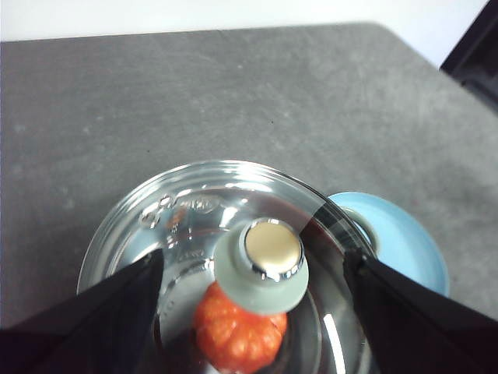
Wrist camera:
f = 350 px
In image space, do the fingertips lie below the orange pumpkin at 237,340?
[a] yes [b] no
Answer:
b
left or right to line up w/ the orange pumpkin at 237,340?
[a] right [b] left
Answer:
b
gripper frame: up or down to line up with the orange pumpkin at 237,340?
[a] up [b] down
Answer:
b
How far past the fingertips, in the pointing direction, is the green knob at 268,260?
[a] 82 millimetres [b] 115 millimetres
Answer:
a
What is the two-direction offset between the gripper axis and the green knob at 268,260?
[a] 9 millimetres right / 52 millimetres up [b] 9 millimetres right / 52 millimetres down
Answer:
b
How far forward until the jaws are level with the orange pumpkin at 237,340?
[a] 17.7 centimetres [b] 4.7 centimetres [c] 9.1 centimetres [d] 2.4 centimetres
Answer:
c
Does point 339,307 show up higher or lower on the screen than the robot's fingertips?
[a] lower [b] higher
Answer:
a
